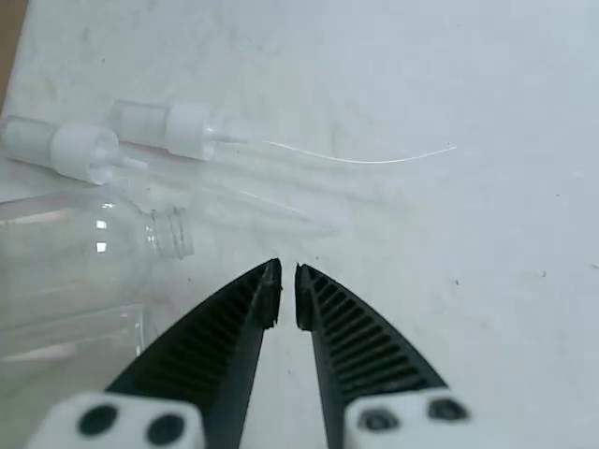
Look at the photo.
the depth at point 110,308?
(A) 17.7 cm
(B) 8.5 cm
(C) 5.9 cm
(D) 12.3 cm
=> (A)
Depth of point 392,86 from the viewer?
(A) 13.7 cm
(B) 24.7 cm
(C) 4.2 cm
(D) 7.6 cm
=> (B)
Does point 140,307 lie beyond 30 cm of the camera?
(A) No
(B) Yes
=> (A)
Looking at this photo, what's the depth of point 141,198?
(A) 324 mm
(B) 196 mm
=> (B)
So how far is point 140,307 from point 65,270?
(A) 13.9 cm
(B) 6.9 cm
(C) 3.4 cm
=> (C)
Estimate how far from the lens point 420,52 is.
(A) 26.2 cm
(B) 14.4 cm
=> (A)
